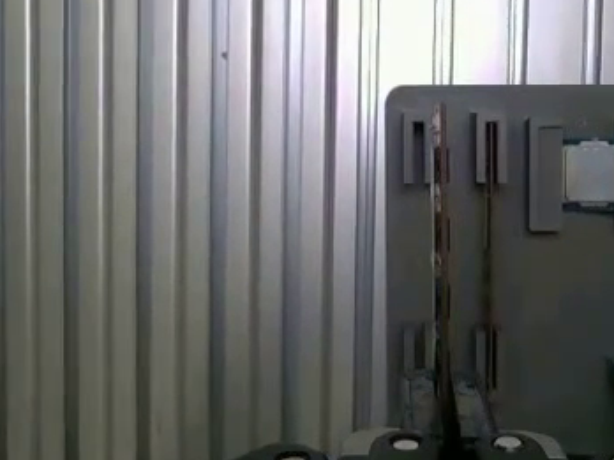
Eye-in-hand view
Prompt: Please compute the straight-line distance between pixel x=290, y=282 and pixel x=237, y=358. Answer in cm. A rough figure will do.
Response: They're about 5 cm apart.

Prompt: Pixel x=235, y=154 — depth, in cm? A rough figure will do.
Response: 37 cm.

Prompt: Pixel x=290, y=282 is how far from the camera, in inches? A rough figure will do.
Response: It's roughly 15 in from the lens.

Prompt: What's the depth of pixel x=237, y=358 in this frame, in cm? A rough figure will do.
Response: It's about 39 cm away.

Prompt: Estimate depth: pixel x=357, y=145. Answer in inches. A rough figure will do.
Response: About 14 in.

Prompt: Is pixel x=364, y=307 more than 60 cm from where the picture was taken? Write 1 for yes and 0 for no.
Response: 0

